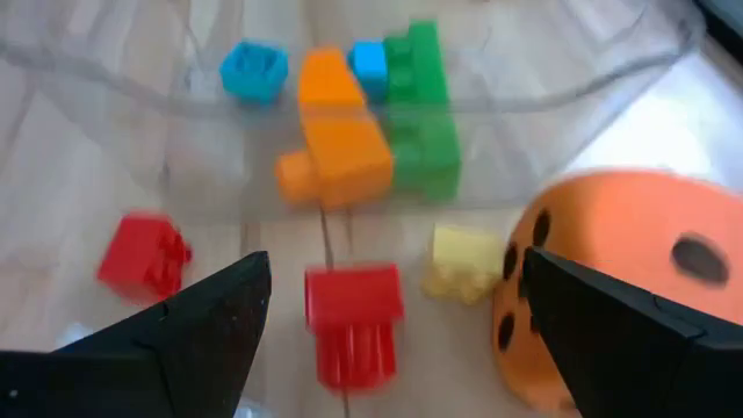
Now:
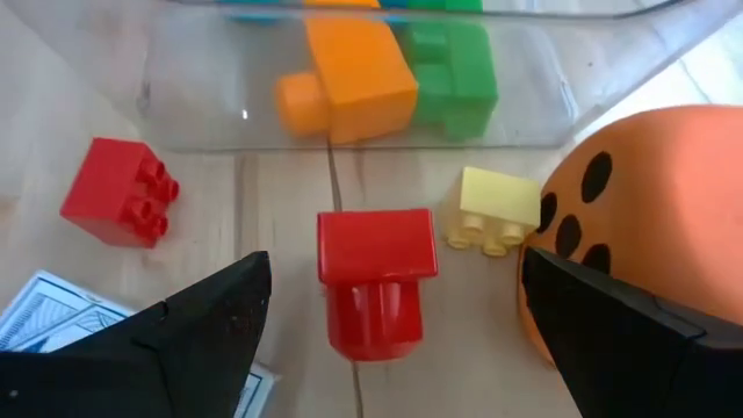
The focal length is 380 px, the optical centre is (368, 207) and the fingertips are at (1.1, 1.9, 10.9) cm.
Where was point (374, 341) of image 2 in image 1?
[354, 375]
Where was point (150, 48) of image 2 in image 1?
[169, 135]
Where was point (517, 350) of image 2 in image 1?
[490, 385]
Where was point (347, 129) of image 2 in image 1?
[336, 195]
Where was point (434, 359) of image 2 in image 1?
[415, 395]
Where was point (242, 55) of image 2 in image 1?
[246, 138]
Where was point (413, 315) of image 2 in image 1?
[388, 352]
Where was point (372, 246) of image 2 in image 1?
[350, 296]
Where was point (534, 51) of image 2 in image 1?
[490, 128]
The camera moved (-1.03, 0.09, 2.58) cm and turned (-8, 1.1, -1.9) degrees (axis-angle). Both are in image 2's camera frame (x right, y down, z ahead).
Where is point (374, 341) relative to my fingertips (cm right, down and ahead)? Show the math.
In image 1: (354, 375)
Lens distortion: small
Corrected for the turn = (354, 375) rotated by (8, -1.1, 1.9) degrees = (343, 314)
Parallax in x = 343 - 374 = -31 px
Pixels from centre = 343 - 368 = -25 px
Depth = (focal length * move right - pixels from centre * move ahead) / parallax = (380 * (-1.03) - (-25) * 2.58) / (-31) = (-391.4 - (-64.5)) / (-31) = -326.9 / (-31) = 10.5 cm
Right of the camera = (x - centre x) * depth / focal length = (374 - 368) * 10.5 / 380 = 0.2 cm
Down from the camera = (y - centre y) * depth / focal length = (341 - 207) * 10.5 / 380 = 3.7 cm
From the fingertips = (right, down, depth) - fingertips = (0.2, 3.7, 10.5) - (1.1, 1.9, 10.9) = (-0.9, 1.8, -0.4) cm
Is that point where the fingertips would close? maybe
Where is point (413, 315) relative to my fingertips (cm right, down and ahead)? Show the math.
In image 1: (388, 352)
Lens distortion: small
Corrected for the turn = (388, 352) rotated by (8, -1.1, 1.9) degrees = (376, 294)
Parallax in x = 376 - 413 = -37 px
Pixels from centre = 376 - 368 = 8 px
Depth = (focal length * move right - pixels from centre * move ahead) / parallax = (380 * (-1.03) - 8 * 2.58) / (-37) = (-391.4 - 20.64) / (-37) = -412.04 / (-37) = 11.1 cm
Right of the camera = (x - centre x) * depth / focal length = (413 - 368) * 11.1 / 380 = 1.3 cm
Down from the camera = (y - centre y) * depth / focal length = (315 - 207) * 11.1 / 380 = 3.2 cm
From the fingertips = (right, down, depth) - fingertips = (1.3, 3.2, 11.1) - (1.1, 1.9, 10.9) = (0.2, 1.3, 0.2) cm
Is that point where the fingertips would close? maybe
